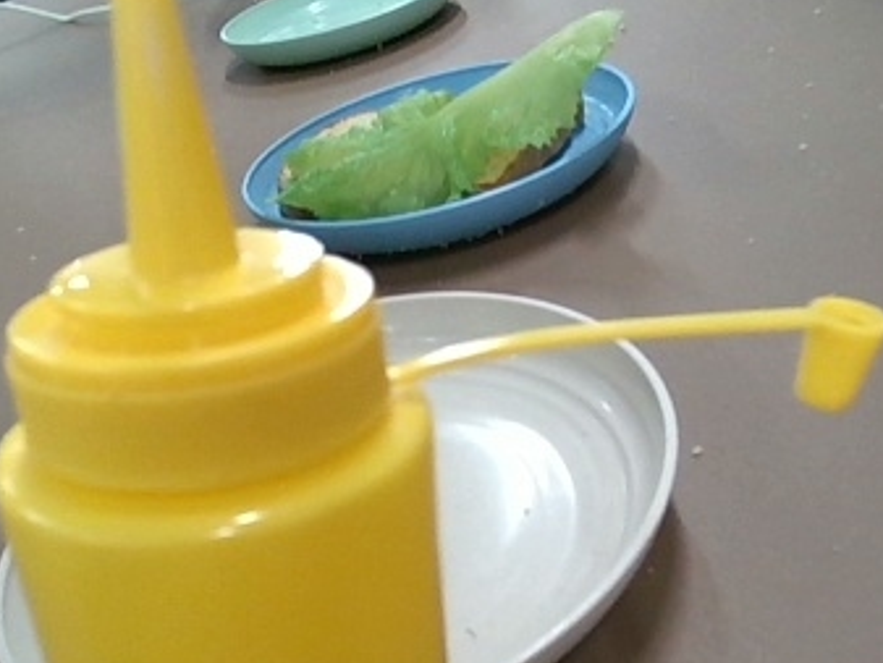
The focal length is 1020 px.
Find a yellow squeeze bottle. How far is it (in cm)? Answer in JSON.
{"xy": [213, 475], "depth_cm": 9.0}
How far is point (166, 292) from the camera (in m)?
0.091
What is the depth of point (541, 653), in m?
0.216
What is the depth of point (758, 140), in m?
0.460
